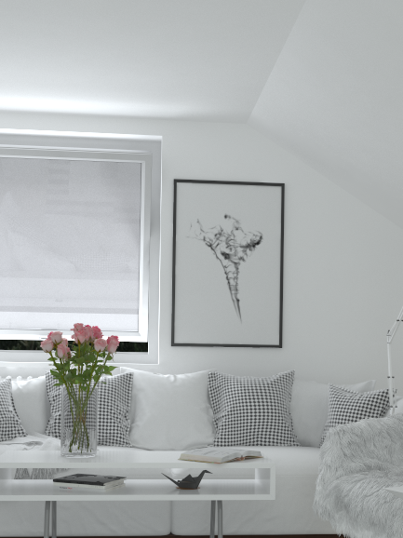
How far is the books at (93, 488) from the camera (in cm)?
369.3
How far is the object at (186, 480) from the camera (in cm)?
373.2
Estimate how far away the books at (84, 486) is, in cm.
369.6
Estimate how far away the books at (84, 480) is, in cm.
370.2
